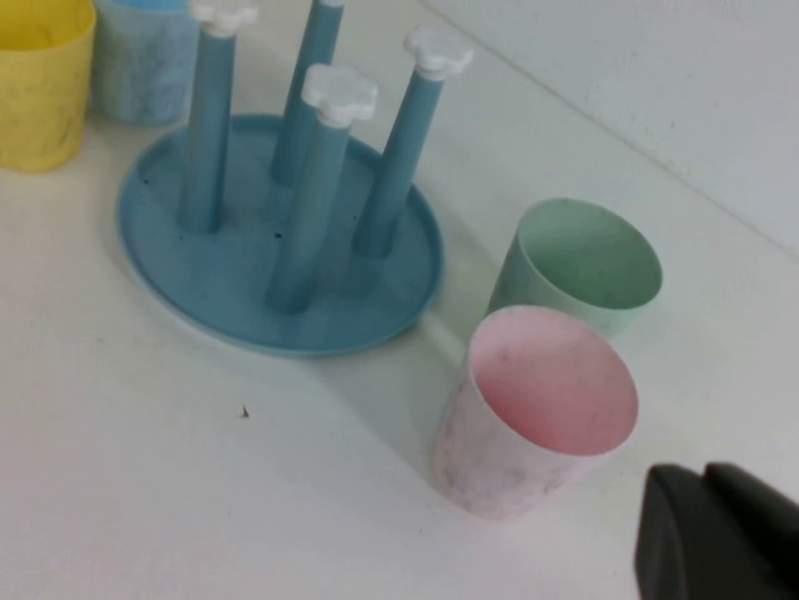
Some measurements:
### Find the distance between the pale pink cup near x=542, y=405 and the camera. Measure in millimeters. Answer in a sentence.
Measured from the camera, the pale pink cup near x=542, y=405 is 375 mm away.

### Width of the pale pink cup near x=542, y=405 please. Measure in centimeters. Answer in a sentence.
The pale pink cup near x=542, y=405 is approximately 7.0 cm in width.

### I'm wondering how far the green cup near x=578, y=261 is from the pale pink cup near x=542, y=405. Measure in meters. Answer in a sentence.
The green cup near x=578, y=261 lies at a distance from the pale pink cup near x=542, y=405 of about 0.094 m.

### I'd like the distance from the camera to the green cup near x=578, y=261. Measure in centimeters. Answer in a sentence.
The range from the camera to the green cup near x=578, y=261 is 42.3 cm.

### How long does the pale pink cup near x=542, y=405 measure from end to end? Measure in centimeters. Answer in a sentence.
The object referred to as the pale pink cup near x=542, y=405 is roughly 9.9 cm long.

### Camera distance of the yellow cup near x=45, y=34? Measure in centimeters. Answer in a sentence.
The distance from the camera to the yellow cup near x=45, y=34 is 41.3 cm.

